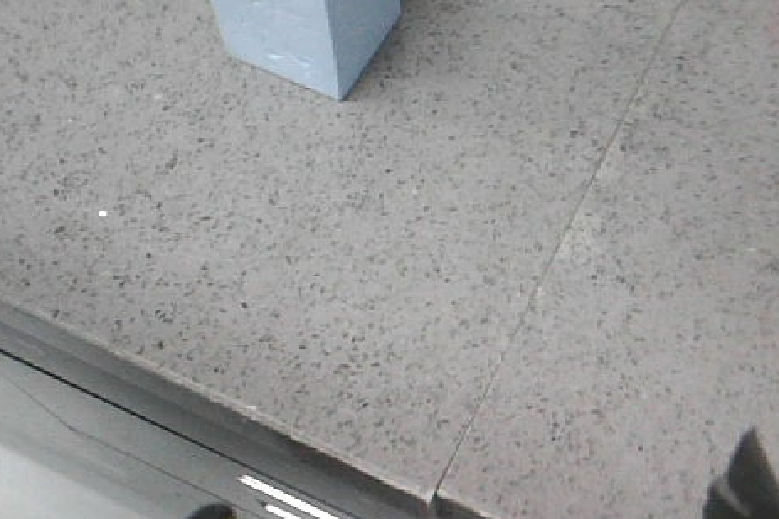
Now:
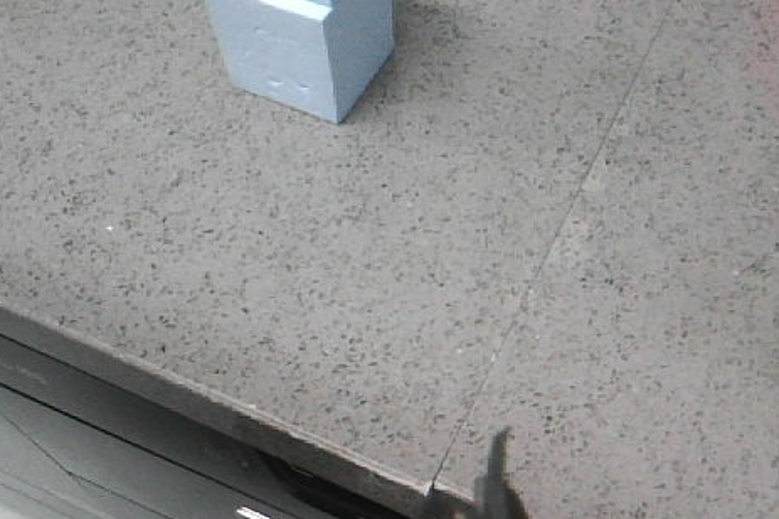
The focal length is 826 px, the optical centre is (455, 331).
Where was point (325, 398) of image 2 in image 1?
[326, 400]
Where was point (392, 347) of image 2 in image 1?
[396, 347]
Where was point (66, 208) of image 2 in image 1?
[57, 190]
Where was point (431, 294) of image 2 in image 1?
[436, 290]
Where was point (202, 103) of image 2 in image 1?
[198, 75]
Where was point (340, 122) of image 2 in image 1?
[342, 99]
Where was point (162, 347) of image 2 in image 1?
[159, 344]
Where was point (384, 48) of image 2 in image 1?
[389, 16]
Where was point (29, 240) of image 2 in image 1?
[19, 225]
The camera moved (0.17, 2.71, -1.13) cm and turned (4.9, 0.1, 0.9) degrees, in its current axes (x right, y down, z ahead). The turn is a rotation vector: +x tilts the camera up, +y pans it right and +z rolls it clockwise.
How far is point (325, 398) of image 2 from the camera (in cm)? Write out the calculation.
In image 1: (326, 400)
Lens distortion: small
Without the rotation = (326, 400) rotated by (-4.9, -0.1, -0.9) degrees = (325, 474)
Parallax in y = 474 - 398 = 76 px
Pixels from centre = 474 - 331 = 143 px
Depth = (focal length * move down - pixels from centre * move ahead) / parallax = (826 * 2.71 - 143 * (-1.13)) / 76 = (2238.46 - (-161.59)) / 76 = 2400.05 / 76 = 31.6 cm
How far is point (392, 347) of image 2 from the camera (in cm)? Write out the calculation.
In image 1: (396, 347)
Lens distortion: small
Without the rotation = (396, 347) rotated by (-4.9, -0.1, -0.9) degrees = (395, 419)
Parallax in y = 419 - 347 = 72 px
Pixels from centre = 419 - 331 = 88 px
Depth = (focal length * move down - pixels from centre * move ahead) / parallax = (826 * 2.71 - 88 * (-1.13)) / 72 = (2238.46 - (-99.44)) / 72 = 2337.9 / 72 = 32.5 cm
